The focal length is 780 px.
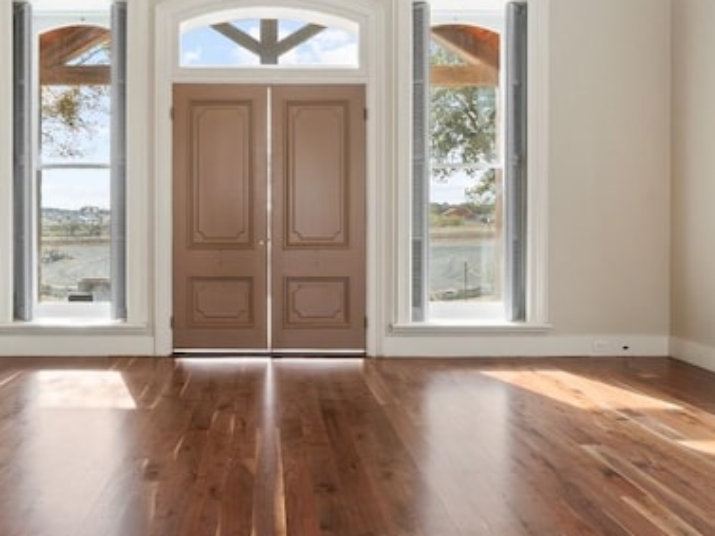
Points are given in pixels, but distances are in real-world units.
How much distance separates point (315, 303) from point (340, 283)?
262 millimetres

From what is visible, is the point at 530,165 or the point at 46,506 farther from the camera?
the point at 530,165

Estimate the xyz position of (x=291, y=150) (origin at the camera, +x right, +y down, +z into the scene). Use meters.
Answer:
(-0.54, -0.96, 6.23)

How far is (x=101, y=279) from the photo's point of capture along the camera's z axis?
20.4 feet

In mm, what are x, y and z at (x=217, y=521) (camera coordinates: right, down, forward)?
(-512, 919, 2820)

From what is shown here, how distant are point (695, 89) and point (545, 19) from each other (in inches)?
48.9

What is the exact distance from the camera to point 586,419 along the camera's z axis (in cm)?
453

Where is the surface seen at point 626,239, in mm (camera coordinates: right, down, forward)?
(2147, -239, 6542)

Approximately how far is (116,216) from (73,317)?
0.91 meters

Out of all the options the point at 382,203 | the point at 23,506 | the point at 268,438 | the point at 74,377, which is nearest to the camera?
the point at 23,506

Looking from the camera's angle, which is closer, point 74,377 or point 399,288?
point 74,377

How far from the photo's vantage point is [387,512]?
2.99 metres

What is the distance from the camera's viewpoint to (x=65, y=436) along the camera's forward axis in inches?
152

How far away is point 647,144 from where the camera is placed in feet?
21.4

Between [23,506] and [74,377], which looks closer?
[23,506]

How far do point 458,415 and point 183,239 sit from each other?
2767mm

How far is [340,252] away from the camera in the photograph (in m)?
6.31

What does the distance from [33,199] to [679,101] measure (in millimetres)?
5253

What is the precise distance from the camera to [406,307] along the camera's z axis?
20.9 feet

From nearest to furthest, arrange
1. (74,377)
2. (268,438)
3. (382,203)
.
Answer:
(268,438)
(74,377)
(382,203)

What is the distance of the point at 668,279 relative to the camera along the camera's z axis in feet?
21.6

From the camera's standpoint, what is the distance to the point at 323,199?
628 centimetres

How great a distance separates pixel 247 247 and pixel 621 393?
291 centimetres
